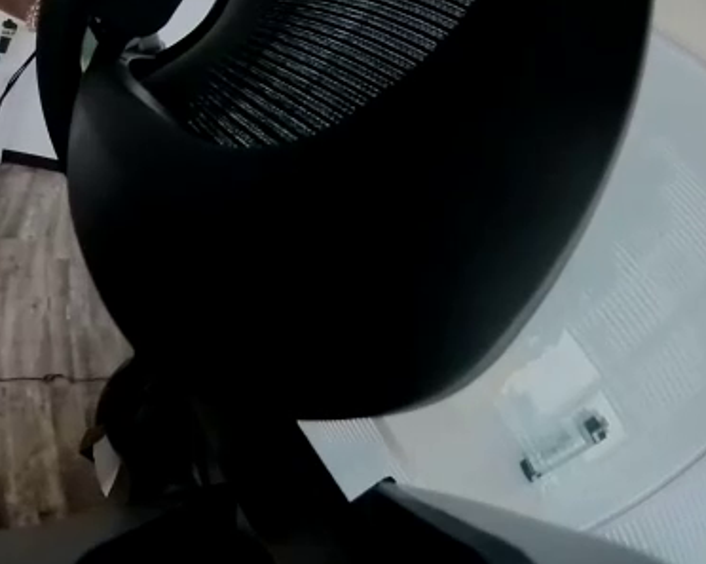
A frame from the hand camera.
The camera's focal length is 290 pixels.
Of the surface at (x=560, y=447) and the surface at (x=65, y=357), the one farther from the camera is the surface at (x=65, y=357).
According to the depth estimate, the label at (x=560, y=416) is 69.1 centimeters from the camera.
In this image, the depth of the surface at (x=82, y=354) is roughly 87.6 centimeters.
